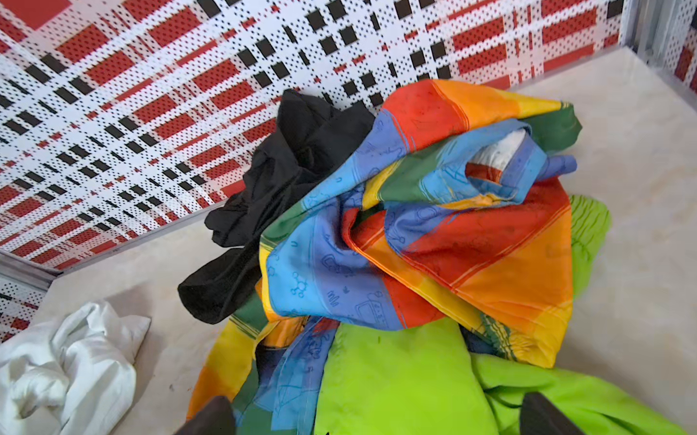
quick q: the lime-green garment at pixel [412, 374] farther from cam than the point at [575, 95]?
no
